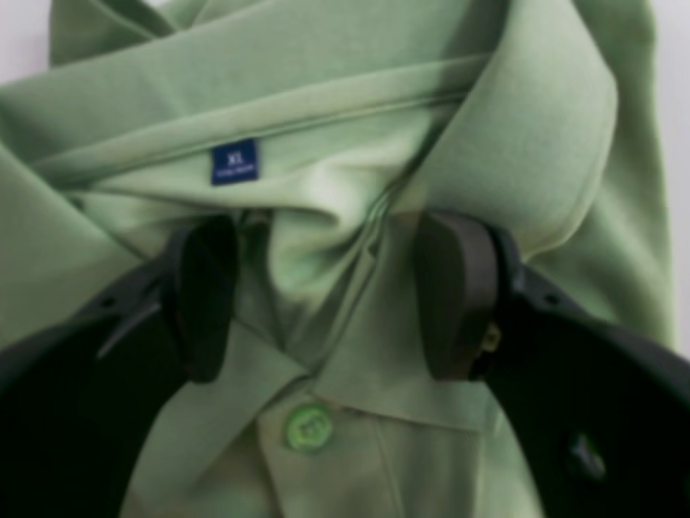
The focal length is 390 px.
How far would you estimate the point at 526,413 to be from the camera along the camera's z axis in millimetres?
80

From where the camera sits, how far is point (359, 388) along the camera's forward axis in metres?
0.11

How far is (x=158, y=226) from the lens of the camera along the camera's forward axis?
113 millimetres

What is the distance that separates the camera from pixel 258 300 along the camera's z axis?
114mm

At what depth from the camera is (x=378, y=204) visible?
0.357 ft

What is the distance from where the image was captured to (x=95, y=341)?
65mm

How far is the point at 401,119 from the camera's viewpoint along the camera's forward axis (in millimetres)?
108

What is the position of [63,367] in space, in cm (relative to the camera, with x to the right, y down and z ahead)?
(-4.4, 1.7, 5.9)

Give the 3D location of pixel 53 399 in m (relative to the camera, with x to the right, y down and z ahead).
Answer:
(-0.045, 0.022, 0.058)

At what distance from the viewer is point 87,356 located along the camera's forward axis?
0.06 meters

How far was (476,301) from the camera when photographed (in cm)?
7.8
